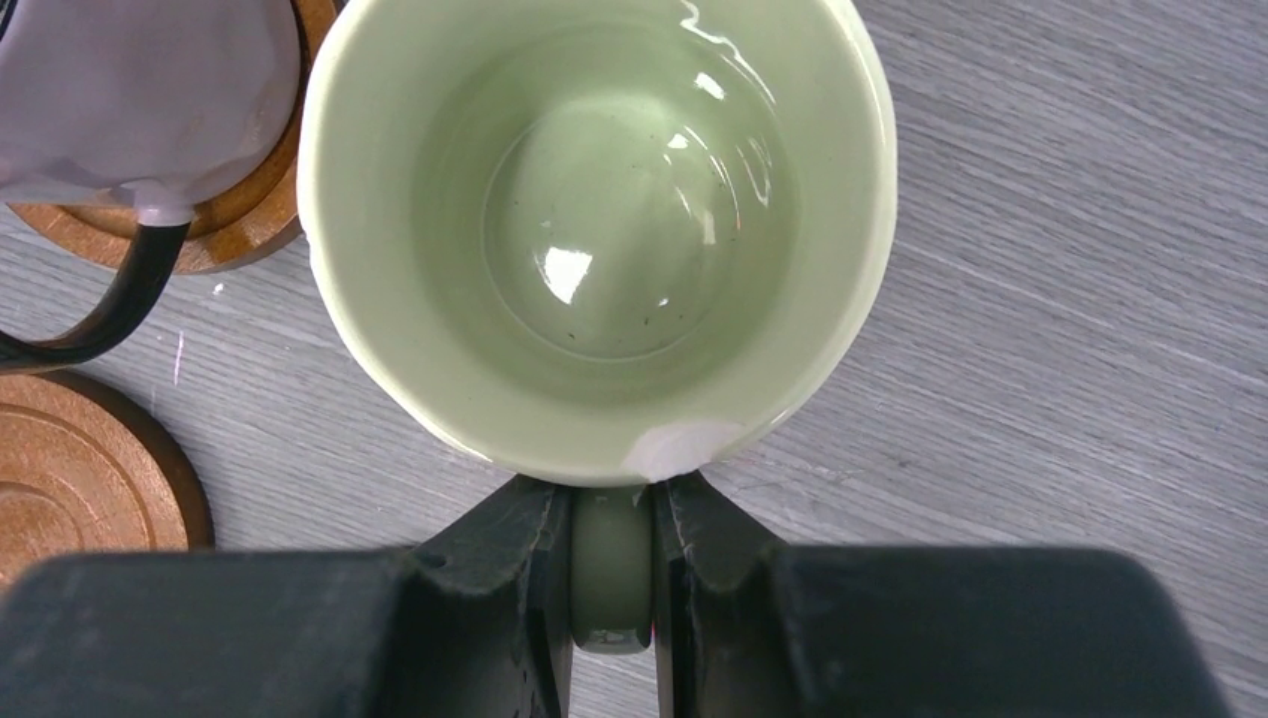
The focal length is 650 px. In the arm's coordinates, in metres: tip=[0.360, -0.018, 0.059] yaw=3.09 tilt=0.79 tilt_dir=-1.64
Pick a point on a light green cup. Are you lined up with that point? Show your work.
Light green cup: pixel (600, 168)
Going straight down, the gripper lands at: (613, 445)
Gap right in the image ~ -0.002 m
Gap up in the image ~ 0.061 m
Image right, in the arm's axes = (cos(yaw), sin(yaw)) = (cos(3.09), sin(3.09)) = (-0.999, 0.052)
Image up, in the arm's axes = (-sin(yaw), cos(yaw)) = (-0.052, -0.999)
Move = gap right * image right + gap up * image up = -0.002 * (-0.999, 0.052) + 0.061 * (-0.052, -0.999) = (-0.001, -0.061) m
Target = tip + move = (0.360, -0.018) + (-0.001, -0.061) = (0.359, -0.079) m
Length of the move = sqrt((-0.001)**2 + (-0.061)**2) = 0.061 m
Lined up (within 0.02 m)? 0.061 >= 0.02, so no
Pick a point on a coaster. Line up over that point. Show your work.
Coaster: pixel (244, 228)
Going straight down, the gripper lands at: (613, 445)
Gap right in the image ~ -0.101 m
Gap up in the image ~ 0.054 m
Image right, in the arm's axes = (cos(yaw), sin(yaw)) = (cos(3.09), sin(3.09)) = (-0.999, 0.052)
Image up, in the arm's axes = (-sin(yaw), cos(yaw)) = (-0.052, -0.999)
Move = gap right * image right + gap up * image up = -0.101 * (-0.999, 0.052) + 0.054 * (-0.052, -0.999) = (0.098, -0.059) m
Target = tip + move = (0.360, -0.018) + (0.098, -0.059) = (0.458, -0.077) m
Length of the move = sqrt(0.098**2 + (-0.059)**2) = 0.114 m
Lined up already (within 0.02 m)? 0.114 >= 0.02, so no
